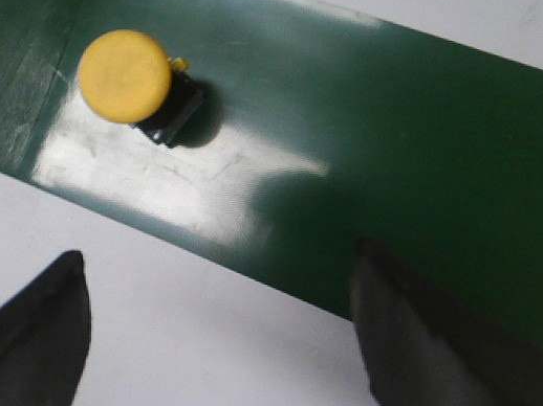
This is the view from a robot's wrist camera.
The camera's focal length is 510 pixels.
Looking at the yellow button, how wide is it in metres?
0.034 meters
